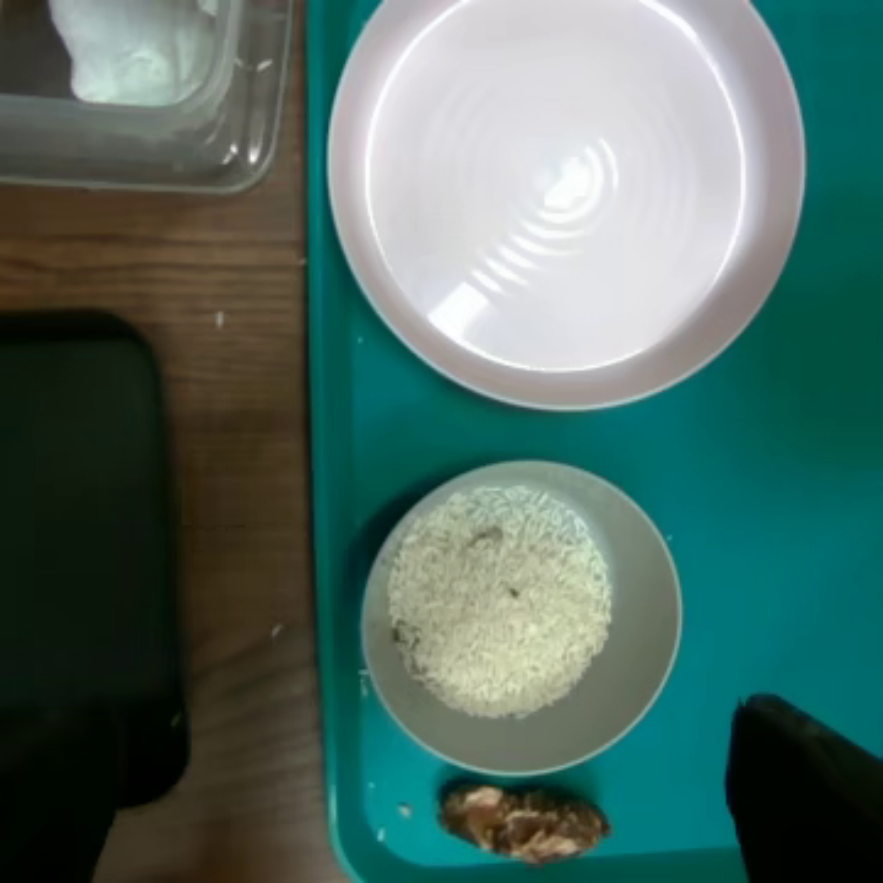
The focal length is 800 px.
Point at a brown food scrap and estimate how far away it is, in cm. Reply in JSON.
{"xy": [538, 825], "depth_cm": 33.1}
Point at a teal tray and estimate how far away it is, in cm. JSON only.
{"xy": [761, 457], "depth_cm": 34.4}
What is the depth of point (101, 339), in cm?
31.4
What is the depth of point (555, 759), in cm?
30.5
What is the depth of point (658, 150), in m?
0.32
